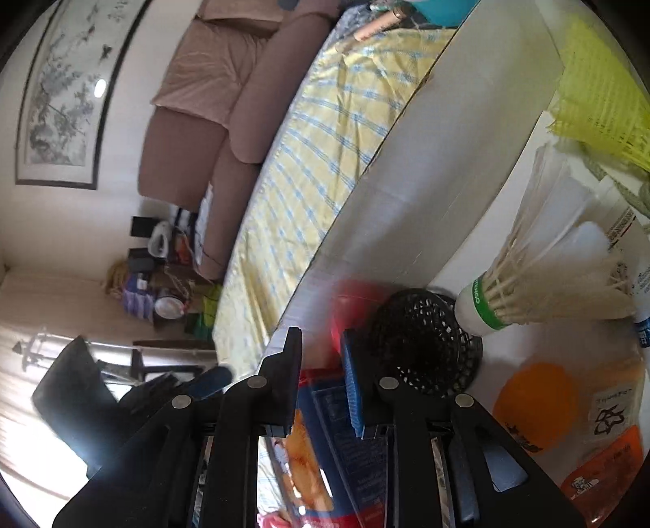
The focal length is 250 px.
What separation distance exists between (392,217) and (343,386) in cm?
9.1

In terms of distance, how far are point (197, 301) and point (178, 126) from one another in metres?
1.057

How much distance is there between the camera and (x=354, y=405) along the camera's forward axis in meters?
0.075

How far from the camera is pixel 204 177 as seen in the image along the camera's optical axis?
4.311 feet

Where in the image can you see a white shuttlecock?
(540, 284)

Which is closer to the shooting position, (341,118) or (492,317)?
(492,317)

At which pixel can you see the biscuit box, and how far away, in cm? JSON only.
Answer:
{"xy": [341, 447], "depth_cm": 9.9}

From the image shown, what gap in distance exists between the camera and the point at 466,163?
0.262ft

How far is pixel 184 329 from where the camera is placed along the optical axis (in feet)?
5.892

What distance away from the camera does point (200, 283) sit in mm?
1287

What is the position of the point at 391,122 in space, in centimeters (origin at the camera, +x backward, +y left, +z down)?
(-17.2, -5.9, -11.9)

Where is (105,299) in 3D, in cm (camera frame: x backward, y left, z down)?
(-150.8, 179.4, 24.5)

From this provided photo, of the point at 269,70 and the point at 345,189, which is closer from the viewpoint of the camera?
the point at 345,189

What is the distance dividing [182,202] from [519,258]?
1711 mm

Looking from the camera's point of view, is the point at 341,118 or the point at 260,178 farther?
the point at 260,178

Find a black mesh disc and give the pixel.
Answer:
(423, 341)

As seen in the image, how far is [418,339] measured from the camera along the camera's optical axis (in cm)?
11.9

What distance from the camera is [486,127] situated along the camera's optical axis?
0.221 ft

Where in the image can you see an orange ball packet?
(540, 402)

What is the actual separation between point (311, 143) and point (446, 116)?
245mm

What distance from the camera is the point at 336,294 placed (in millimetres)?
125
